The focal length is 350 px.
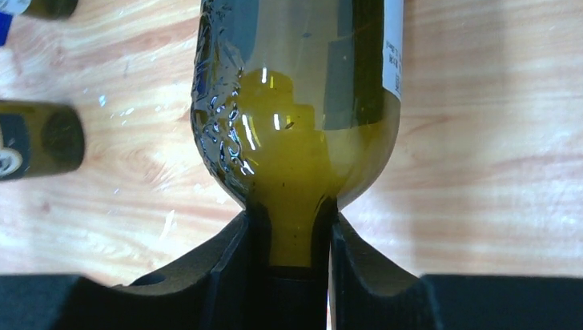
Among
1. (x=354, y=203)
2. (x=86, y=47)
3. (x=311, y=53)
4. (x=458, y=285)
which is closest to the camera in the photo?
(x=458, y=285)

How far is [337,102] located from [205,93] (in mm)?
41

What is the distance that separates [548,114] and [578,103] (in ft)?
0.038

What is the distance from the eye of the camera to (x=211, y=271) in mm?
80

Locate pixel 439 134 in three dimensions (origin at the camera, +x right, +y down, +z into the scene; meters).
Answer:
(0.077, -0.016, 0.176)

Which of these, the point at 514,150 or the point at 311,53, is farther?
the point at 514,150

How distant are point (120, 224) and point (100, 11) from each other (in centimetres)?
19.5

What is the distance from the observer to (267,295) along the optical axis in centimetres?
10.4

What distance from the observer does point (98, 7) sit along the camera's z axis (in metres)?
0.318

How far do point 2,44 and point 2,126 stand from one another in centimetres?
18.9

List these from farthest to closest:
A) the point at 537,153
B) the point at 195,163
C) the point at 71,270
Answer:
the point at 71,270 > the point at 195,163 > the point at 537,153

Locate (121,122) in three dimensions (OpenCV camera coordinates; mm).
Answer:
(-153, -39, 318)

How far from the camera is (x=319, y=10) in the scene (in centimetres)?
9.7

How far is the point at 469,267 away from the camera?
0.572 ft

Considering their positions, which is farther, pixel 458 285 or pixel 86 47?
pixel 86 47

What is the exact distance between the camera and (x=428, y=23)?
174 millimetres

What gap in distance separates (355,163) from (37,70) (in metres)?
0.422

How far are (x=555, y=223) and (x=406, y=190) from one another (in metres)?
0.070

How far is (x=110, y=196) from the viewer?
1.108 feet

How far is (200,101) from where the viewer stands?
0.109m

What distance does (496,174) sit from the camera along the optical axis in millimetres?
164

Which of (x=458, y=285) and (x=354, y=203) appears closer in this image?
(x=458, y=285)

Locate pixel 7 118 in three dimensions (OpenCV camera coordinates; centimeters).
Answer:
(-24.0, -3.9, 30.0)
